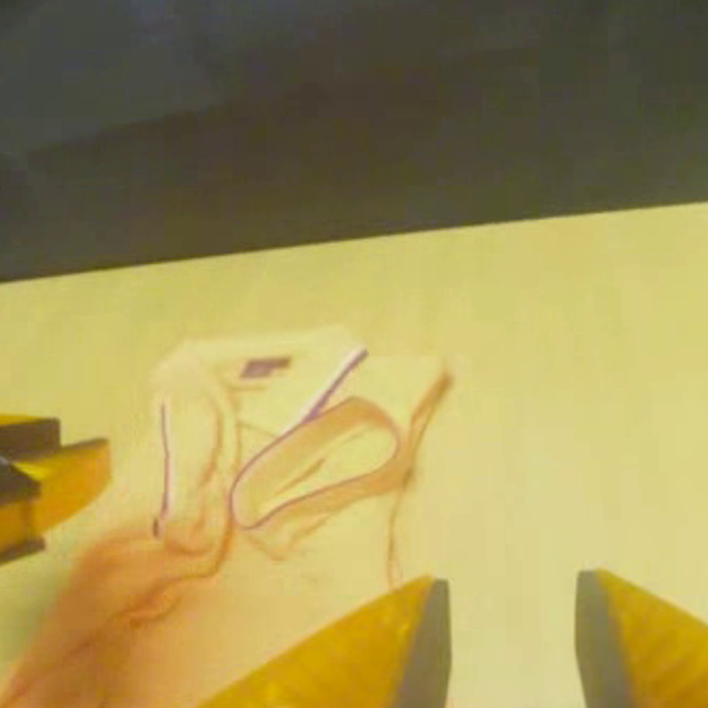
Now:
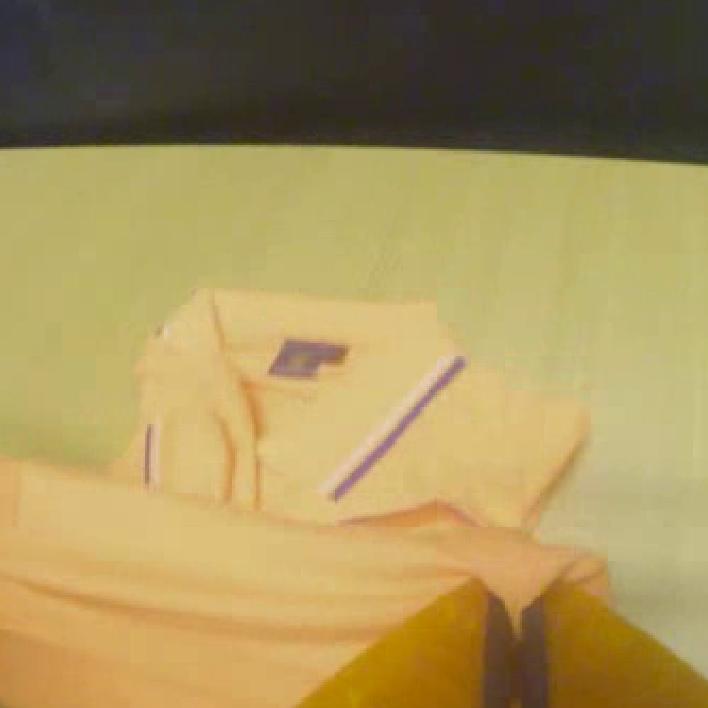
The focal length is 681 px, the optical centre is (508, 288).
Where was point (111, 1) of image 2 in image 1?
[83, 154]
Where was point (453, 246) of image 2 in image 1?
[353, 297]
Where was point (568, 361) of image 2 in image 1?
[437, 345]
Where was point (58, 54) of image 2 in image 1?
[40, 199]
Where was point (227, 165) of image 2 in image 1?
[183, 273]
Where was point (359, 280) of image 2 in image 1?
[292, 325]
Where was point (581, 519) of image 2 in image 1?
[455, 425]
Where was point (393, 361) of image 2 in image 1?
[321, 359]
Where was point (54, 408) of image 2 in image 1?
[81, 431]
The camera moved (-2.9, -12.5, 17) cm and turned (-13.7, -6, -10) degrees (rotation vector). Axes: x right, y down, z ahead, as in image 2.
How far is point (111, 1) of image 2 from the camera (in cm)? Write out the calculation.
In image 1: (83, 154)
Lens distortion: too large to triangulate
Estimated depth ≈ 45.8 cm
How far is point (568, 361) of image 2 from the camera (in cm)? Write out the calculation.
In image 1: (437, 345)
Lens distortion: too large to triangulate
Estimated depth ≈ 35.9 cm
